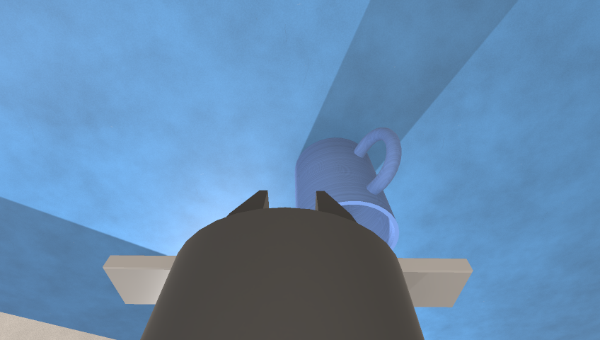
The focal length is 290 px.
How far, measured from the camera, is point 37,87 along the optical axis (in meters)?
0.229

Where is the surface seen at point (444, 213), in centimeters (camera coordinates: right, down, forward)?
(15.9, 4.8, 31.7)

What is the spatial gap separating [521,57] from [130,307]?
20.62 inches

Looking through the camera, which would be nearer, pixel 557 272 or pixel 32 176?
pixel 32 176

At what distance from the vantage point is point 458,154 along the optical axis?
27.4 cm

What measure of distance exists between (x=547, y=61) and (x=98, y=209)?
0.430 meters

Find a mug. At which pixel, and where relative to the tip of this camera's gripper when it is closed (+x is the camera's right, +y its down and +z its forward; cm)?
(352, 179), offset (4.2, -0.8, 5.8)

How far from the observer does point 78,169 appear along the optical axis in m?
0.273

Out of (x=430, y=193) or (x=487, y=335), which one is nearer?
(x=430, y=193)

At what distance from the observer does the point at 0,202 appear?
11.52 inches

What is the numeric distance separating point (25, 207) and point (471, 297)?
556 millimetres

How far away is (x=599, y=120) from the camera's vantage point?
0.258m

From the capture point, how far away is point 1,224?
1.013ft

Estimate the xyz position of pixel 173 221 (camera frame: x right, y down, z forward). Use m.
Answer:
(-0.137, 0.056, 0.313)

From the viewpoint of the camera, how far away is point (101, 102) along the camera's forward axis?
0.237 m

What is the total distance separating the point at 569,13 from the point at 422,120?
0.120 meters

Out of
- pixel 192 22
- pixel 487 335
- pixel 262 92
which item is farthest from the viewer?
pixel 487 335

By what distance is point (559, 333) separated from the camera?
47.8cm
